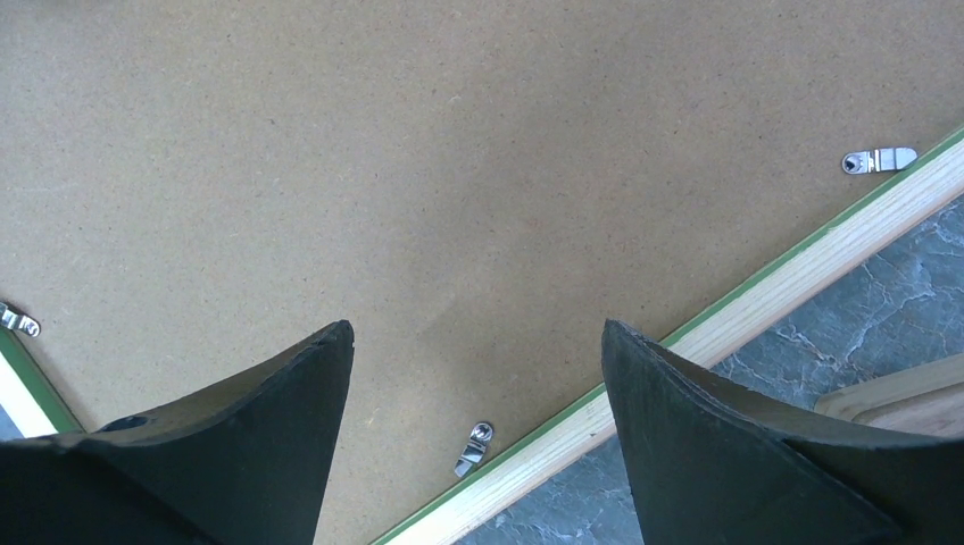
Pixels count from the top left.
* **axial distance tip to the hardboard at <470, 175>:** 0.068 meters.
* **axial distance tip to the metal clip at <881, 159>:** 0.055 meters.
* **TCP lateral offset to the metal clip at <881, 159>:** Right 0.139 meters.
